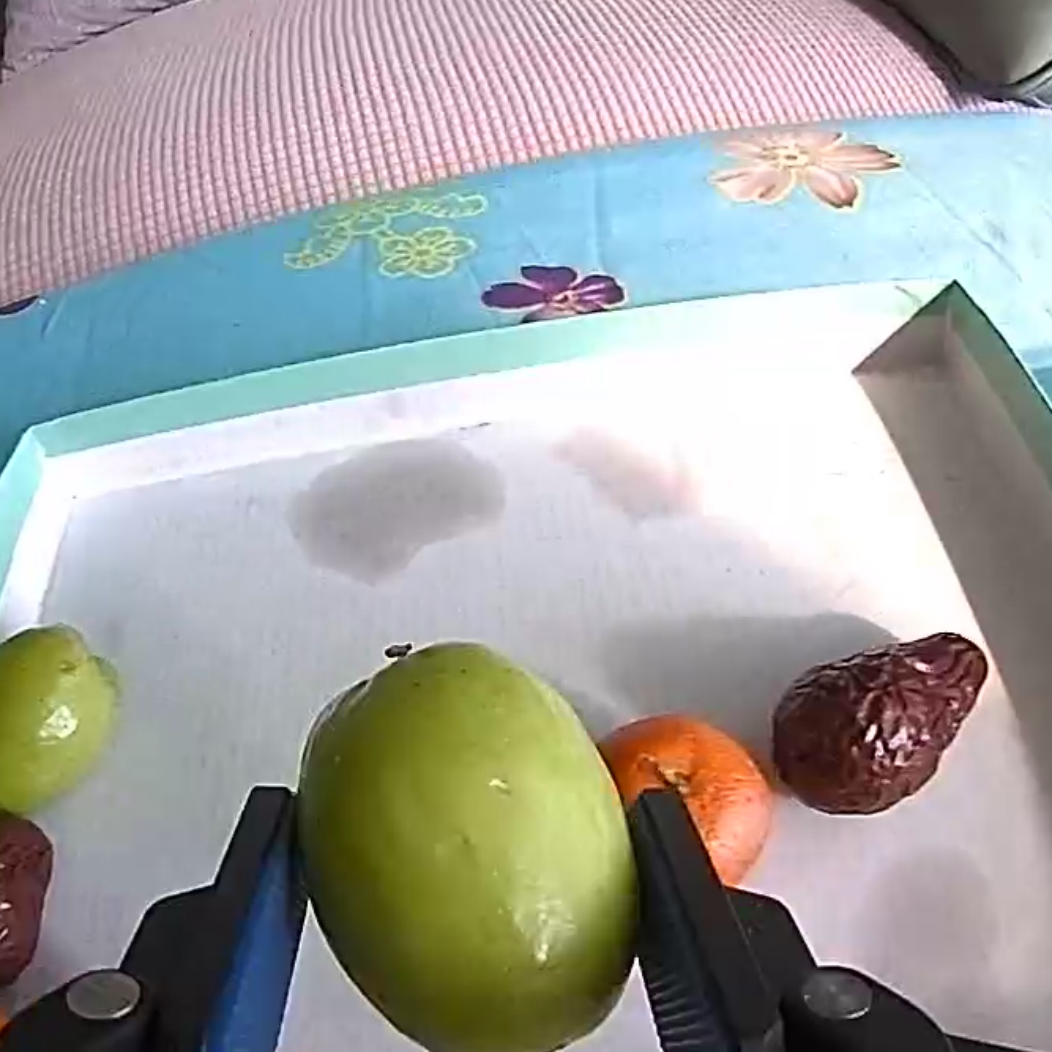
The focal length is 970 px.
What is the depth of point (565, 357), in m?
0.274
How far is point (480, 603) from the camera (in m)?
0.245
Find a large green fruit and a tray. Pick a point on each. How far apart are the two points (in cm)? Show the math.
Large green fruit: pixel (467, 847), depth ≈ 9.5 cm
Tray: pixel (491, 414), depth ≈ 28.5 cm
Offset across the image ≈ 7.4 cm
Depth offset = 28.5 − 9.5 = 19.0 cm
Distance = √(offset across the image² + depth offset²) = √(7.4² + 19.0²) = 20.4 cm
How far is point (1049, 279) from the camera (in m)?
0.292
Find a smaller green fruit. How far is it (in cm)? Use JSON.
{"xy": [26, 718], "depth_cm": 20.8}
